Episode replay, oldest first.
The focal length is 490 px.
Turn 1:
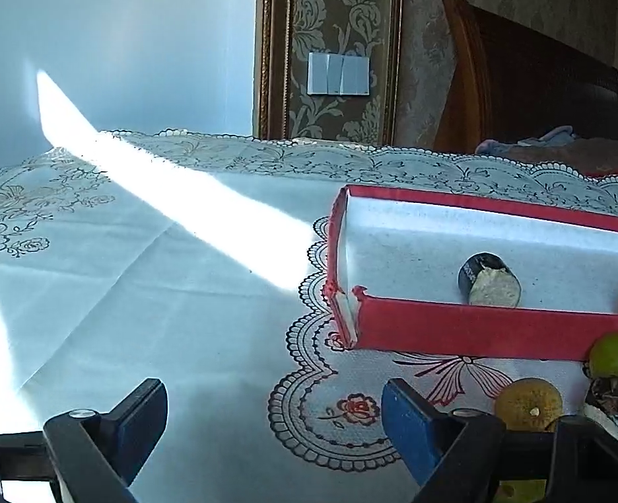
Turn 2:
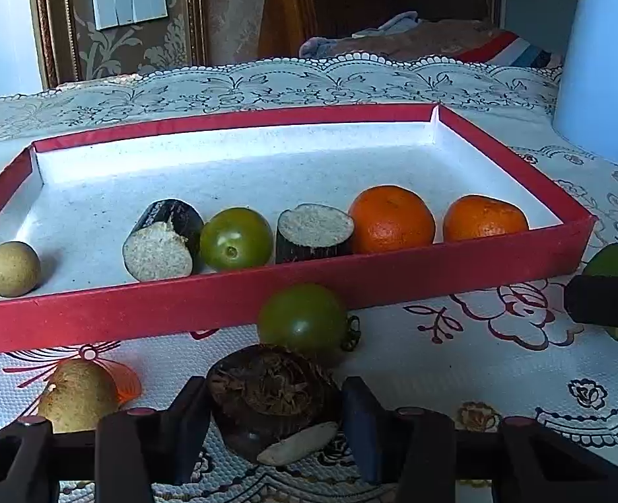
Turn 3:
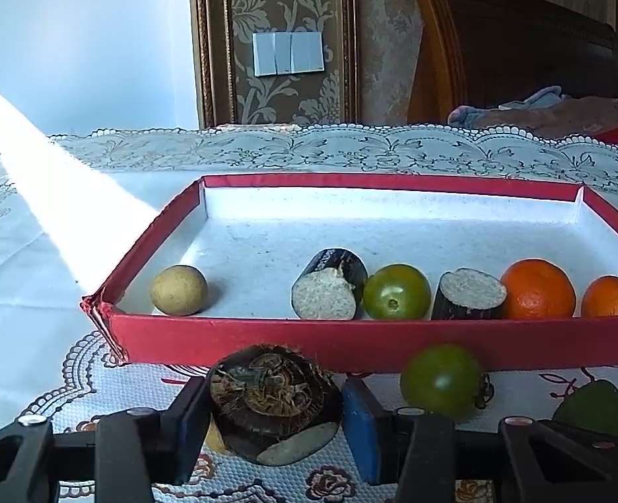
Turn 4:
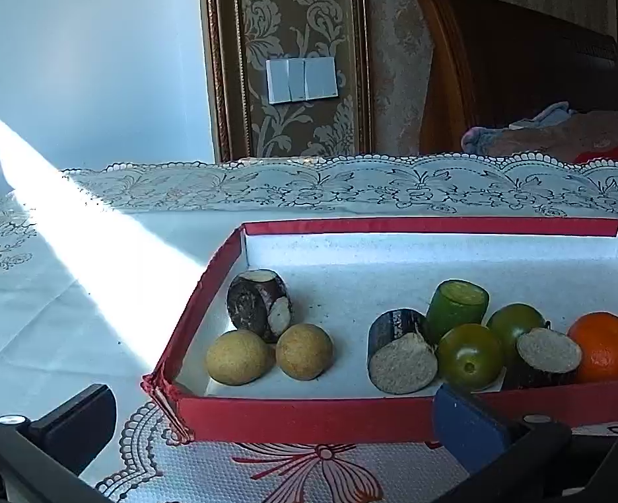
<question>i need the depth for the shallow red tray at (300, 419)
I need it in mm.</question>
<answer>Around 190 mm</answer>
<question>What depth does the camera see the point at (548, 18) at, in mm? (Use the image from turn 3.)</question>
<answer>Around 1583 mm</answer>
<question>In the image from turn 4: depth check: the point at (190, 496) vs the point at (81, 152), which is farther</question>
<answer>The point at (81, 152)</answer>
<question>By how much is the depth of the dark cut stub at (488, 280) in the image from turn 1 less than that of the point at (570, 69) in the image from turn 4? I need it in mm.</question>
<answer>1416 mm</answer>
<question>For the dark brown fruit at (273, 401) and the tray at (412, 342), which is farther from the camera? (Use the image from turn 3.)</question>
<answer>The tray</answer>
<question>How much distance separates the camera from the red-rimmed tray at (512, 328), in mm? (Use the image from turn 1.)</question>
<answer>Around 234 mm</answer>
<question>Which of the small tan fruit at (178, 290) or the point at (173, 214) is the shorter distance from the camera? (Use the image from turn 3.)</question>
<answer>The small tan fruit at (178, 290)</answer>
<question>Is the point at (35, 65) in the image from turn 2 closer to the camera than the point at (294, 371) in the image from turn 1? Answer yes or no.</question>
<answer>No</answer>
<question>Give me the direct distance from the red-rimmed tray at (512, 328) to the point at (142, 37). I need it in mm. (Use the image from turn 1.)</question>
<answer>Around 813 mm</answer>
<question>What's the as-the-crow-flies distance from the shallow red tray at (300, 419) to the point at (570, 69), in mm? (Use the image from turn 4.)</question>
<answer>Around 1995 mm</answer>
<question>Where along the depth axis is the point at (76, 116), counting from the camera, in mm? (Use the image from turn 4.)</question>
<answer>Around 788 mm</answer>
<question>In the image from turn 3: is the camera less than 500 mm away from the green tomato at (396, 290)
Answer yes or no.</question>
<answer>Yes</answer>
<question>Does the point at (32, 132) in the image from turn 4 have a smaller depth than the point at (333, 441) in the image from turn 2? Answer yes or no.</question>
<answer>No</answer>
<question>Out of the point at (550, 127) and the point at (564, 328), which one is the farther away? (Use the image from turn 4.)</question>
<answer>The point at (550, 127)</answer>
